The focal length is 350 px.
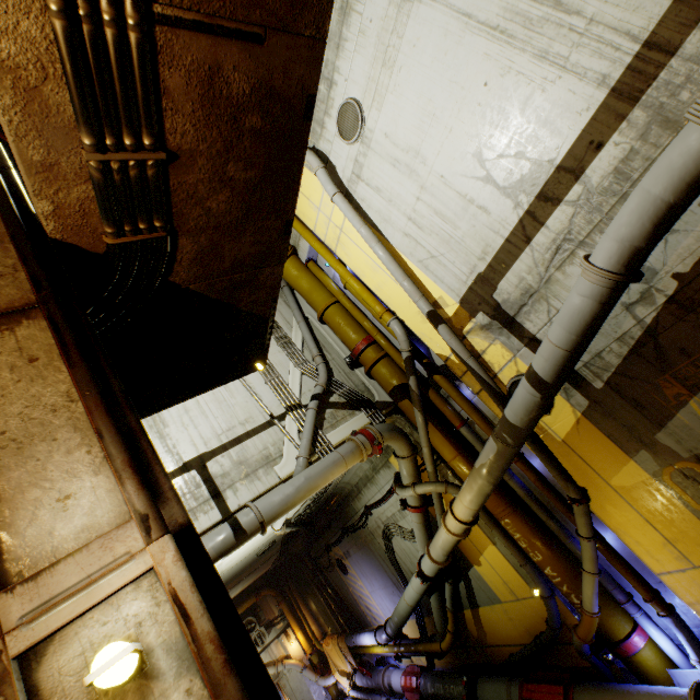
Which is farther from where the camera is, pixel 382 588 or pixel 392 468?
pixel 382 588

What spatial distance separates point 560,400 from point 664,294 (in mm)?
2237

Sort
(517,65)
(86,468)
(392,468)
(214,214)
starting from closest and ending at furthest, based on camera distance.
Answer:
1. (86,468)
2. (214,214)
3. (517,65)
4. (392,468)

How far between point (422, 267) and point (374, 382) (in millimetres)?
3651

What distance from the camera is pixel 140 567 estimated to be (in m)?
1.31

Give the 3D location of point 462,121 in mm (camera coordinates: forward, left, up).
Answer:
(5688, -1822, 3706)

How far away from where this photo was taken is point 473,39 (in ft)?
17.0

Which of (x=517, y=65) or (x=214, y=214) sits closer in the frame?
(x=214, y=214)

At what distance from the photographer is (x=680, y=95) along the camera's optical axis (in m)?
3.87

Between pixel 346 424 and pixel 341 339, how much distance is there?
2484 millimetres

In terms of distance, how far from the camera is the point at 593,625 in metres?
6.38

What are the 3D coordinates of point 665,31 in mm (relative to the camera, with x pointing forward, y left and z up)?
(3799, -3425, 3460)

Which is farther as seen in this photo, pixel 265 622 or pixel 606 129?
pixel 265 622

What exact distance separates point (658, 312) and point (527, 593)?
7.14m

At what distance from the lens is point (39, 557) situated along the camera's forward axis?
1283mm

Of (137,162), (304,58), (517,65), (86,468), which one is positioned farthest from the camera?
(517,65)

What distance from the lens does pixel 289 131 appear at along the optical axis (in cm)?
287

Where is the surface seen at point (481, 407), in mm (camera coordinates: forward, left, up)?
(7906, -2977, -1297)

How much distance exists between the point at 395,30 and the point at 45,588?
811 centimetres

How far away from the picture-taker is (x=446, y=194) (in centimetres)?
630

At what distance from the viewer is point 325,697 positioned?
60.2ft

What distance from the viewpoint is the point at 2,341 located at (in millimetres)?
1747

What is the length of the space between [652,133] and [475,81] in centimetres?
257
